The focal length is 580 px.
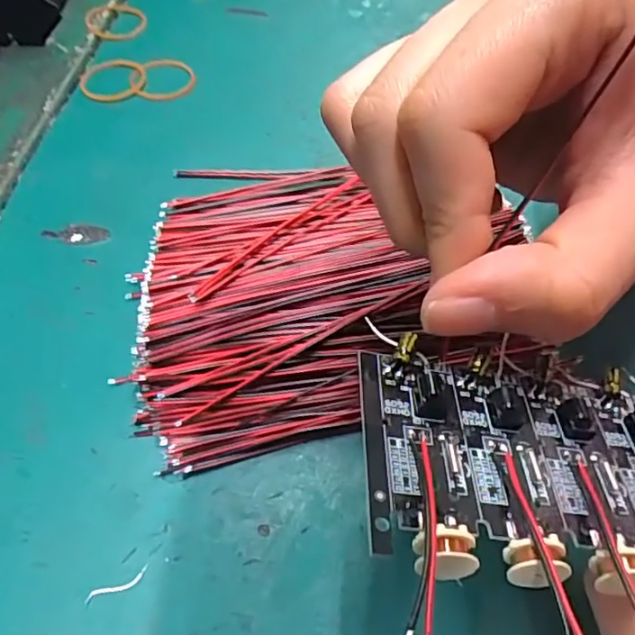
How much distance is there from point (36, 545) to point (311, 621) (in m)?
0.082

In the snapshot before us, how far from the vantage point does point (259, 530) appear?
17.1cm

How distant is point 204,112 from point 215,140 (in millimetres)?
22

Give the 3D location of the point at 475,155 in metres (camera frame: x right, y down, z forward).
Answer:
(0.029, -0.030, 0.107)

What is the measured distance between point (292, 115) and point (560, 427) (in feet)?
0.700

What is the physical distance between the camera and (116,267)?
9.07 inches

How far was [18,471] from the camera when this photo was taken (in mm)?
183

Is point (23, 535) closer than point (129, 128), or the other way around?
point (23, 535)

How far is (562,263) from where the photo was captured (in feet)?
0.344

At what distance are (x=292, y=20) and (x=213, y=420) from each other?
24.8 cm

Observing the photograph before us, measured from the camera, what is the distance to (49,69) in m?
0.298

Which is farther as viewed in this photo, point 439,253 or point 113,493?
point 113,493

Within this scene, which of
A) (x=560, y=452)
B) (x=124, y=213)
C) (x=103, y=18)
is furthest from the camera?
(x=103, y=18)

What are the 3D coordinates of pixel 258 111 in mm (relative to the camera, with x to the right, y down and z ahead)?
(-28, -101, 284)

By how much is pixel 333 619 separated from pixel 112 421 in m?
0.092

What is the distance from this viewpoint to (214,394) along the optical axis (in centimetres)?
18.6

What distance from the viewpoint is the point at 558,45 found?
10.2 cm

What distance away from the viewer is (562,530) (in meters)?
0.099

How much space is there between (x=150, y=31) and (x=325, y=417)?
0.818ft

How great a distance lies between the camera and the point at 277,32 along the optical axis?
322 millimetres

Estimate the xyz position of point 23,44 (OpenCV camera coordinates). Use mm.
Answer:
(-153, -143, 309)

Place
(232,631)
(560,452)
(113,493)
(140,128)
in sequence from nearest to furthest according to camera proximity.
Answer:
(560,452) < (232,631) < (113,493) < (140,128)

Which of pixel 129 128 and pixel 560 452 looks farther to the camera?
pixel 129 128
